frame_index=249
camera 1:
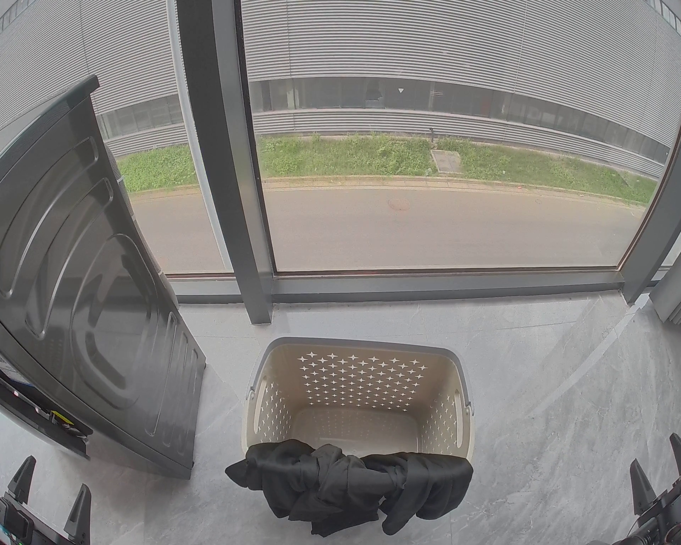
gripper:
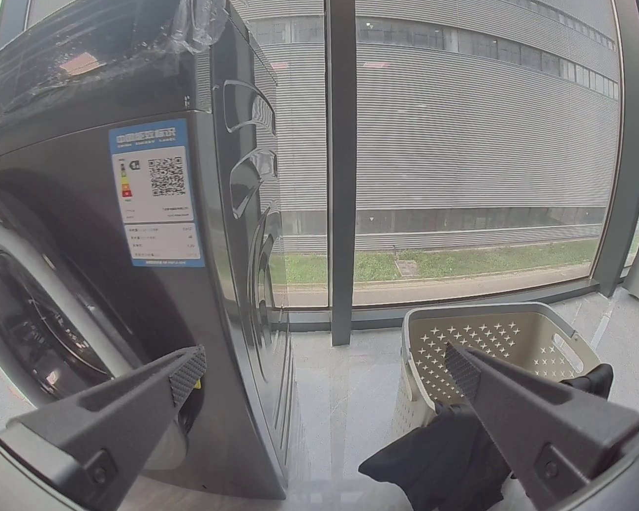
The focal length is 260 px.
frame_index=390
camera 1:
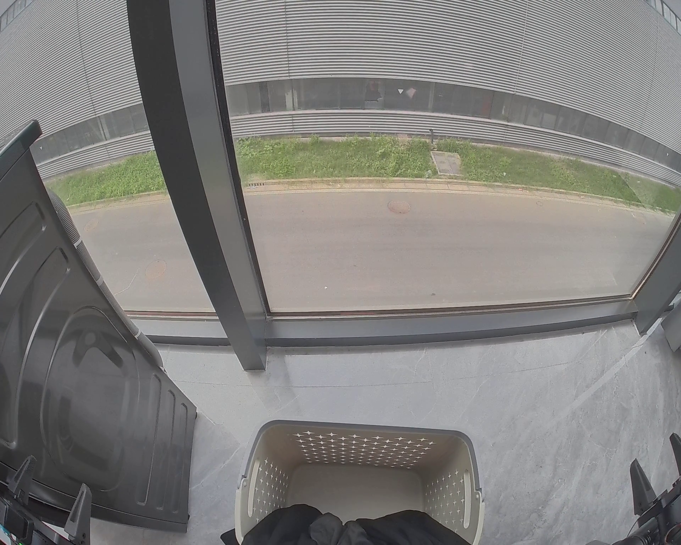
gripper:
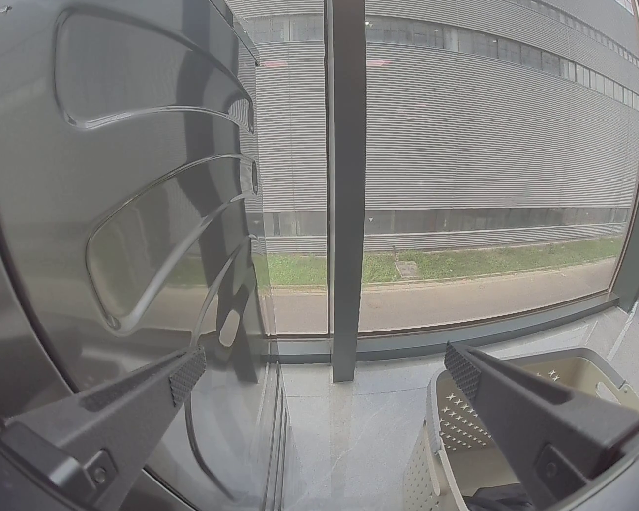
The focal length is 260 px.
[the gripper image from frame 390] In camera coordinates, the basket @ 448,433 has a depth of 0.464 m.
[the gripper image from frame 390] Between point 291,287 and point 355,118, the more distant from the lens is point 291,287.
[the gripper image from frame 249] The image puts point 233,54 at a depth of 0.187 m.
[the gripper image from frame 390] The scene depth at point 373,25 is 0.480 m.
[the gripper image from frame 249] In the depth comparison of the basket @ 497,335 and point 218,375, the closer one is point 218,375.
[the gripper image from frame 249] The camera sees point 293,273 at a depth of 0.935 m.
